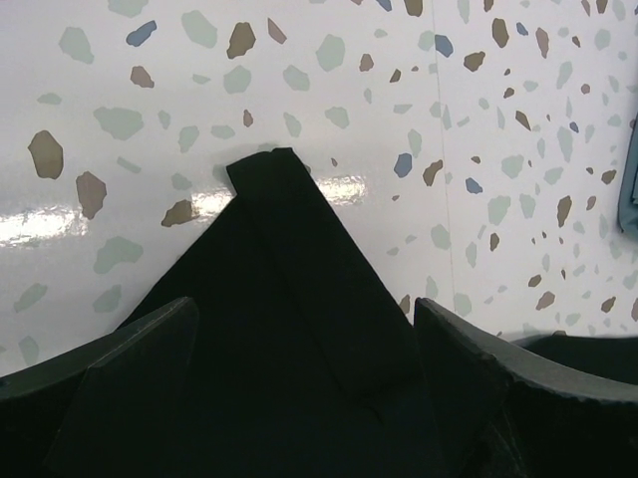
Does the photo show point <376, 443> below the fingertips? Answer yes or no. yes
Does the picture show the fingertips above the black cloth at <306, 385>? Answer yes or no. yes
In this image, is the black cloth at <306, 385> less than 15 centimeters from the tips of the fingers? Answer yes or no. yes
